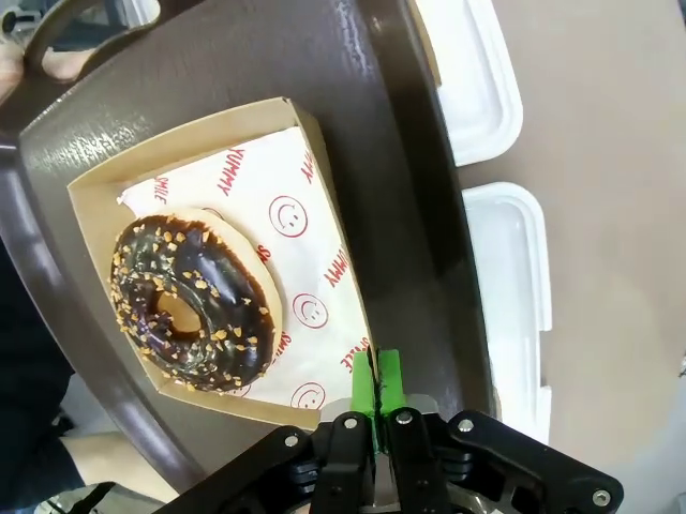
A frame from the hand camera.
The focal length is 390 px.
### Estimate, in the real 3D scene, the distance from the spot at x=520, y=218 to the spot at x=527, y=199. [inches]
Just about 1.0in.

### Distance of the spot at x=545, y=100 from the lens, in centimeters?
31.5cm or so.

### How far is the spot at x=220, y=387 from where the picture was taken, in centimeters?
About 16.5cm.

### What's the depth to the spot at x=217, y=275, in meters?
It's 0.140m away.

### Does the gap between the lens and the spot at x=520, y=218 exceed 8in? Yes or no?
yes

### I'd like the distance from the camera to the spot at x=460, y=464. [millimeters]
93mm from the camera.

